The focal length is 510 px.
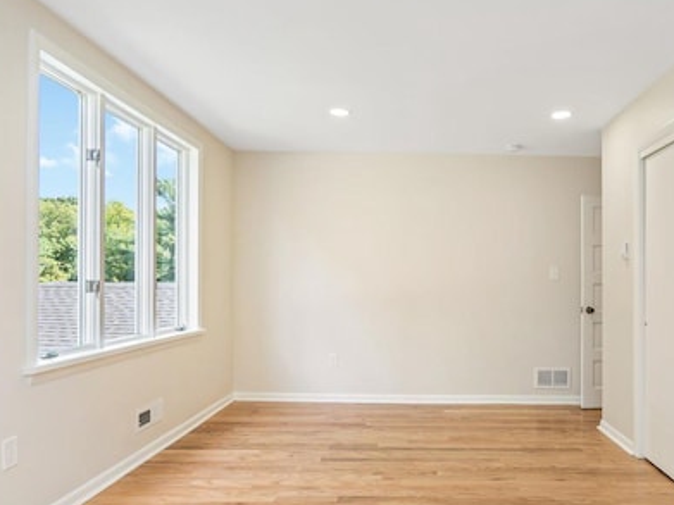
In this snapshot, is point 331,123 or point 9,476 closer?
point 9,476

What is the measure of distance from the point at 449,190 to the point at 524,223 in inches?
33.5

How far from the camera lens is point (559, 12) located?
97.0 inches

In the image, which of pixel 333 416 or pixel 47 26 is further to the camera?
pixel 333 416

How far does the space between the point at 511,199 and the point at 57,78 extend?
12.6 ft

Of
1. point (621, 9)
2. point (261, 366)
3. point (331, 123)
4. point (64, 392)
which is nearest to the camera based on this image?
point (621, 9)

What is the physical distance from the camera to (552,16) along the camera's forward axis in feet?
8.20

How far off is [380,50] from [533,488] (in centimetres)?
272

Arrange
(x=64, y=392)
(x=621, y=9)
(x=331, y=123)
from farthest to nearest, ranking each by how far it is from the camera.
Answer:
(x=331, y=123) > (x=64, y=392) > (x=621, y=9)

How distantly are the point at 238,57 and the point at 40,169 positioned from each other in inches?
48.2

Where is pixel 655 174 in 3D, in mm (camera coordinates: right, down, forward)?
(2129, -523, 3175)

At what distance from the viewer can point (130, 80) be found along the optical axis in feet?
11.9

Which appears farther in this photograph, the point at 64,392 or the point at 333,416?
the point at 333,416

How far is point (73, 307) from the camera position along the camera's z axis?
314 centimetres

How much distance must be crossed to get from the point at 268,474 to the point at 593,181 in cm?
412

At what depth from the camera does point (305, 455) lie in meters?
3.61

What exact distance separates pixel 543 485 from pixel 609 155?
8.67 ft

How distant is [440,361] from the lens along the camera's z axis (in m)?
5.10

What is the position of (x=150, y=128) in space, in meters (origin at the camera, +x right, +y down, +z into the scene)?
(-1.30, -0.87, 4.03)

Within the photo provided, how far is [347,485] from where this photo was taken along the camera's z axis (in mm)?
3027

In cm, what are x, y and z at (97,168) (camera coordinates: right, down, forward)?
(-138, -48, 334)

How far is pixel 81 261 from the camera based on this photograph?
3.28 meters

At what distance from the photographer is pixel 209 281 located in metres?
4.90
